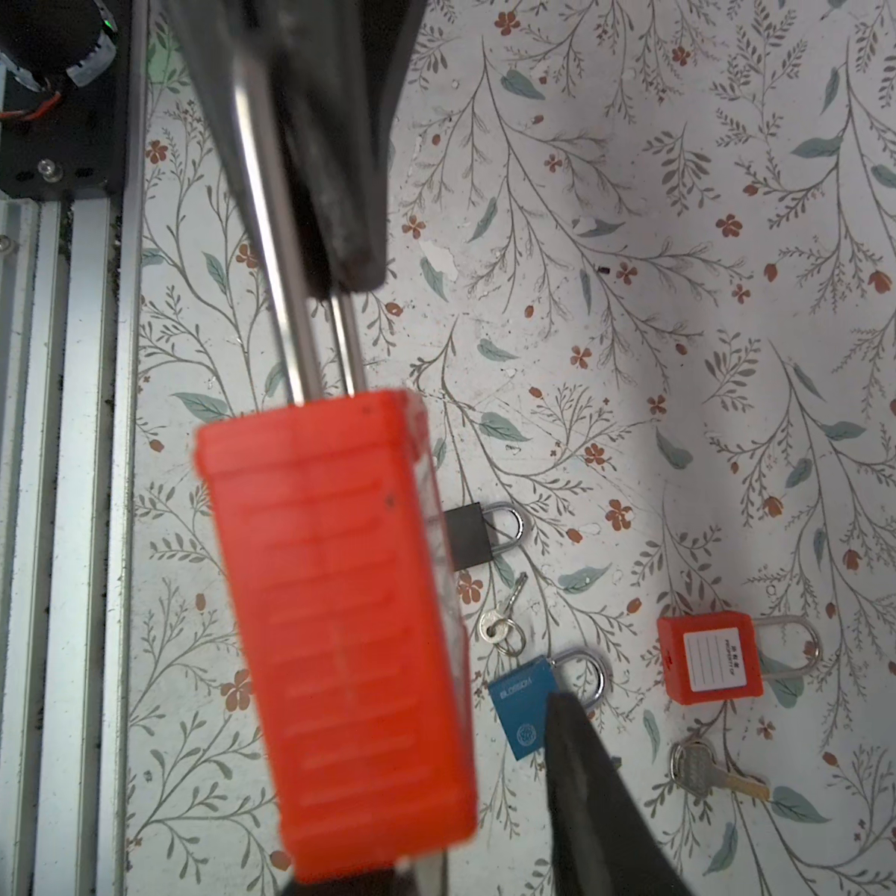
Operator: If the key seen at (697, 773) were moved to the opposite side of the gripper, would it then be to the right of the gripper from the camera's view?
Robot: No.
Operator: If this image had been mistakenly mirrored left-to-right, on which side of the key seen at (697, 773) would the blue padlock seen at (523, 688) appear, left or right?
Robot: Right.
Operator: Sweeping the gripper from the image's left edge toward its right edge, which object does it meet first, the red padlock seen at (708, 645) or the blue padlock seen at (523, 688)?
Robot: The blue padlock.
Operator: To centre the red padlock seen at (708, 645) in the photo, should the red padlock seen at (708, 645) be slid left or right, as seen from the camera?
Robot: Left.
